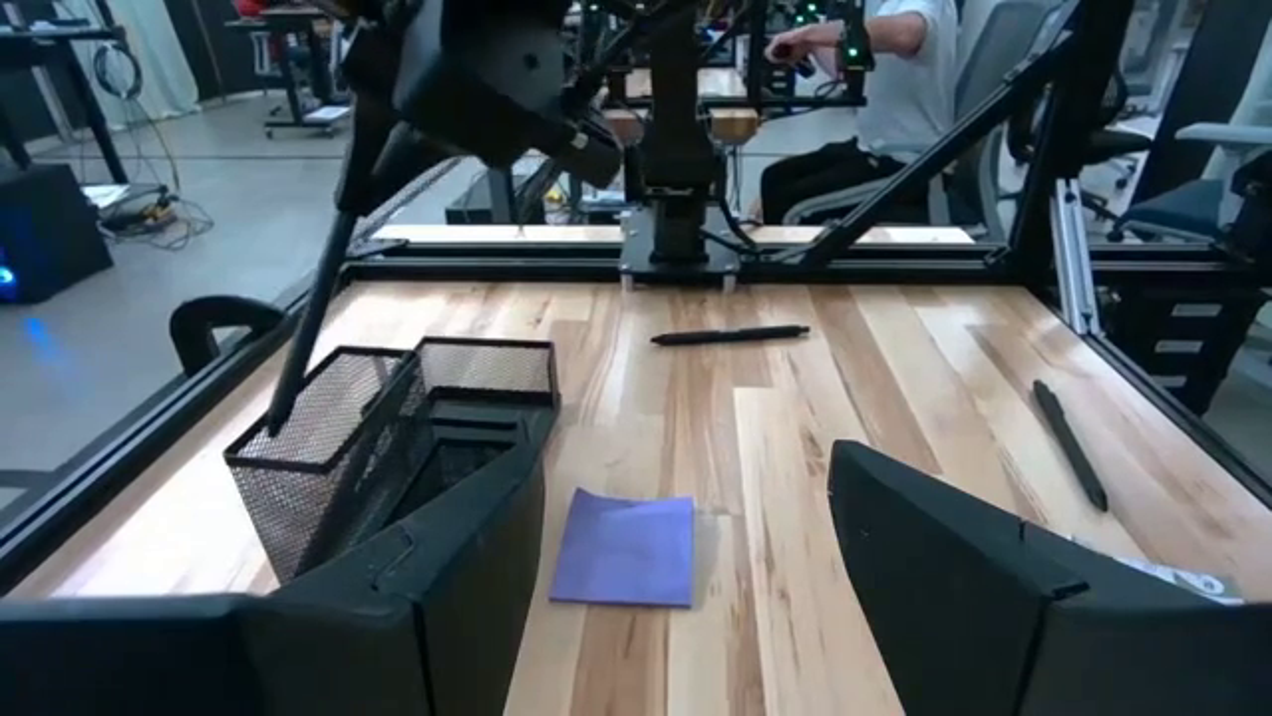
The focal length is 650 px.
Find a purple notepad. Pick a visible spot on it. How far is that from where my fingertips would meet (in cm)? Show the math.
Where the fingertips would meet: pixel (699, 476), depth ≈ 11.0 cm
Purple notepad: pixel (625, 563), depth ≈ 36.9 cm
Ahead = object depth - fingertip depth = 36.9 - 11.0 = 25.9 cm
Right of the fingertips ≈ -1.9 cm
Down from the fingertips ≈ 9.6 cm
Distance = sqrt(ahead^2 + right^2 + down^2) = sqrt(25.9^2 + (-1.9)^2 + 9.6^2) = 27.7 cm
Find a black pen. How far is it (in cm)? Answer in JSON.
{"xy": [1044, 396], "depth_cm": 49.3}
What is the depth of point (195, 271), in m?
2.989
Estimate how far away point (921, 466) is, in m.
0.435
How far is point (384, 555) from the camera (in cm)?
6.8
